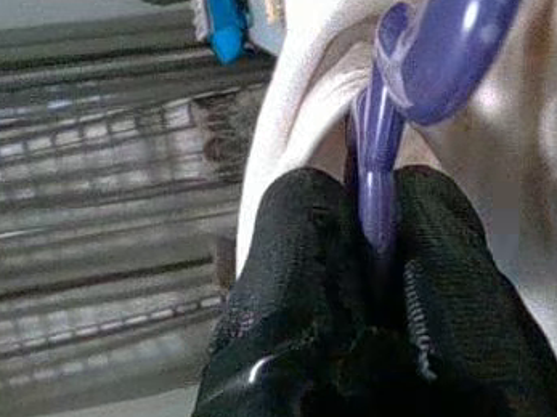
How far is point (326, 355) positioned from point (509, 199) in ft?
0.220

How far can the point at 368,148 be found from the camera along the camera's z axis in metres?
0.078

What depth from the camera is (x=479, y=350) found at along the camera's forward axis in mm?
61

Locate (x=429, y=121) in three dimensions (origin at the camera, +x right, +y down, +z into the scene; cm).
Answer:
(1.5, -0.9, 6.3)

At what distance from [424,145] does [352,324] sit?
56 millimetres

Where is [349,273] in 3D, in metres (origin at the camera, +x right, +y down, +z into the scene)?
(0.007, 0.007, 0.068)

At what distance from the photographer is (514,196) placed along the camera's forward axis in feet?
0.376

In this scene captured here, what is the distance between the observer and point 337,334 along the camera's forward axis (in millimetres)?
62

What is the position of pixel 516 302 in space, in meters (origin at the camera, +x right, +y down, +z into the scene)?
(0.025, 0.010, 0.068)

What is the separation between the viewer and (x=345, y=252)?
70 mm

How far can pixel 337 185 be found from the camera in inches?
3.20

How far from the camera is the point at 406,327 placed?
0.069m

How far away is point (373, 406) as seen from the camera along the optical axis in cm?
6.2

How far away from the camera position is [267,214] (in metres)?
0.078

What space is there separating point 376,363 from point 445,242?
0.054 feet
